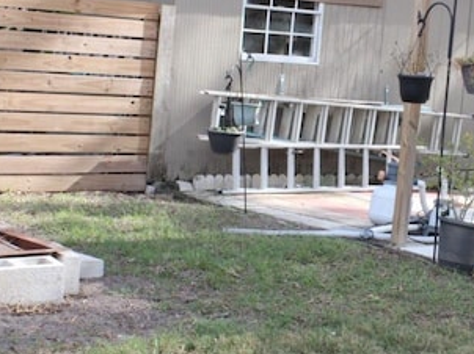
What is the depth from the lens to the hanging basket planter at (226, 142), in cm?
943.8
